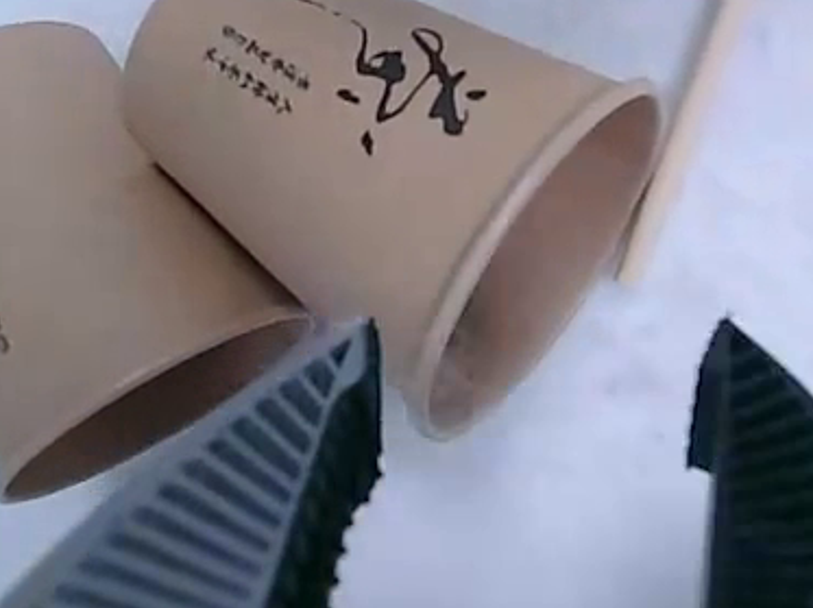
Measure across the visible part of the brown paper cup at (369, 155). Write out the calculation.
Actual span ≈ 5.7 cm
Edges: (262, 262), (493, 34)
Span in pixels = √((493 - 262)² + (262 - 34)²) = 325 px
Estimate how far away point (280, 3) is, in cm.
17.6
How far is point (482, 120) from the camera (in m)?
0.15
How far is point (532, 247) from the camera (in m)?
0.21
